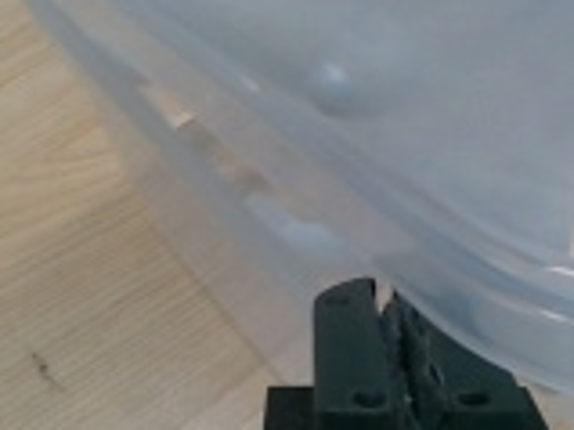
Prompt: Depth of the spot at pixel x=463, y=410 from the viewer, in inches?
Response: The camera is 3.1 in from the spot at pixel x=463, y=410.

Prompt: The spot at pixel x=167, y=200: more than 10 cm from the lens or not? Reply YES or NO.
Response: YES

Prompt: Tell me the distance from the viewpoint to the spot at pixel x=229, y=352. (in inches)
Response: 9.2 in, roughly.

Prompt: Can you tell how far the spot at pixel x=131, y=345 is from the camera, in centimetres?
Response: 23.6 cm.

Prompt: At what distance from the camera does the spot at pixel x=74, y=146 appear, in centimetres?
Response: About 27.5 cm.

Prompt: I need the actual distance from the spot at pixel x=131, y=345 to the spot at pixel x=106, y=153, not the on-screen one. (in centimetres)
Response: Best guess: 7.1 cm.

